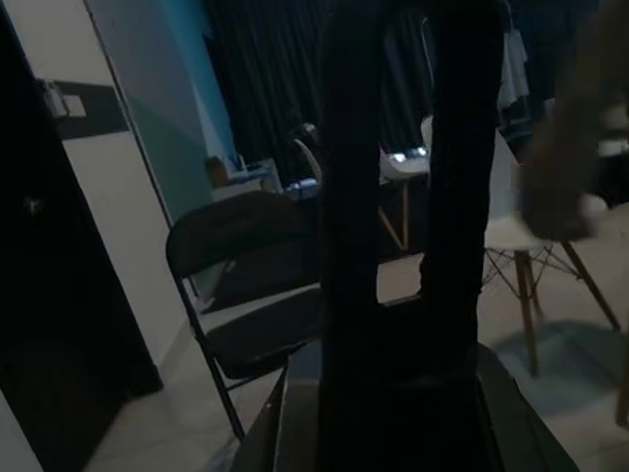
In this picture, how far from the camera is the surface at (315,380), in centimetres?
8
What's the distance from my viewpoint to the surface at (446,149), in centimetres?
7
Could you check if the surface at (564,460) is closer to the camera than 17 cm?
Yep
Tell me the distance from the viewpoint to the surface at (321,413). (Unit: centimetres)
8
Given 3 cm, is the surface at (504,421) nearer the camera than that?
Nope
Please report the distance between the lens and the surface at (325,237). (Unit: centimetres)
7
How far away from the viewer does the surface at (428,368) sit, in centimetres?
8
